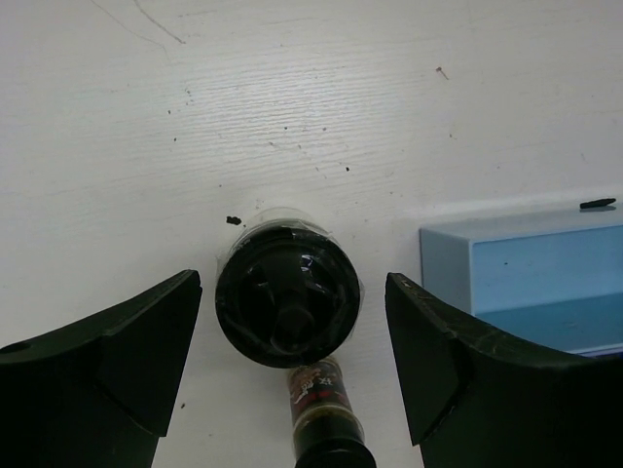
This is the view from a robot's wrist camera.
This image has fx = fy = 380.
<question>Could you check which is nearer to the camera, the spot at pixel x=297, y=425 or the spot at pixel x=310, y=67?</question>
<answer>The spot at pixel x=297, y=425.</answer>
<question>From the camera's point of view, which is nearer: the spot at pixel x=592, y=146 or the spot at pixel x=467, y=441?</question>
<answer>The spot at pixel x=467, y=441.</answer>
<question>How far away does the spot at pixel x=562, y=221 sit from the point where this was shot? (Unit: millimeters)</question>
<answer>Approx. 227 mm.</answer>
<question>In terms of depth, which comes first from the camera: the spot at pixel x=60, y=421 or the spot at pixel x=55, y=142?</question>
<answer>The spot at pixel x=60, y=421.</answer>
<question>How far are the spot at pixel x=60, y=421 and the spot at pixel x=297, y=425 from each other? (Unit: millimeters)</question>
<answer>Approx. 153 mm.</answer>
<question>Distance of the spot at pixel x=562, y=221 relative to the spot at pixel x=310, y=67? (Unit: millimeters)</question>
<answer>Approx. 184 mm.</answer>
